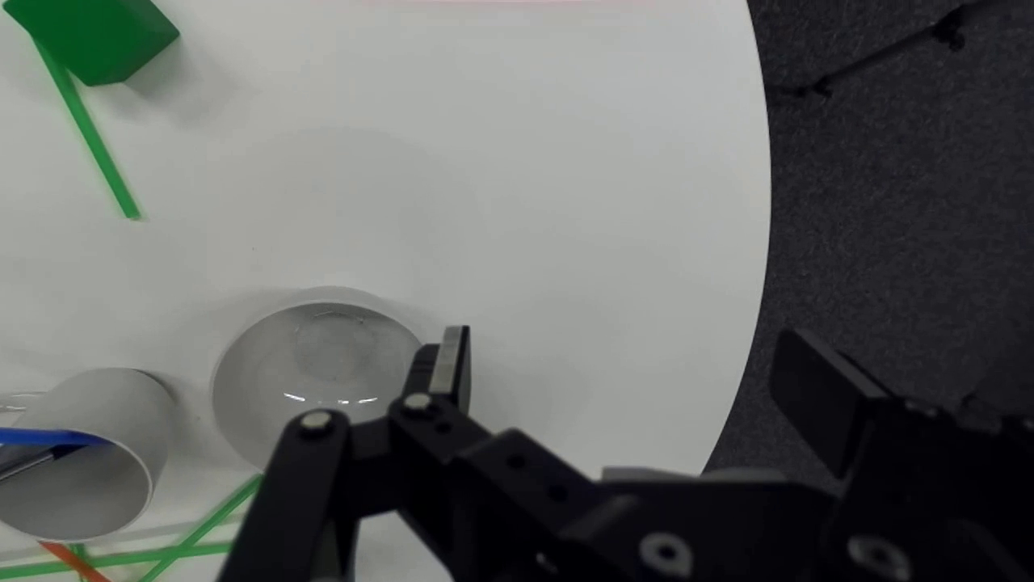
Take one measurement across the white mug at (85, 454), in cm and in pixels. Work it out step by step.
Actual size ≈ 11.3 cm
Edges: (75, 541), (96, 369)
Size in the image = √((96 − 75)² + (541 − 369)²) = 173 px
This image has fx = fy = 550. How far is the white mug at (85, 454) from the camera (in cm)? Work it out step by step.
Distance from the camera = focal length × actual size / size in the image = 550 × 11.3 / 173 = 35.9 cm
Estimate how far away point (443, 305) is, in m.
0.463
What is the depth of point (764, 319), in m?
1.528
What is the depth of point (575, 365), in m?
0.521
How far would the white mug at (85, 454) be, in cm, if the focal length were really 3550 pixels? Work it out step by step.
Distance from the camera = focal length × actual size / size in the image = 3550 × 11.3 / 173 = 231.9 cm
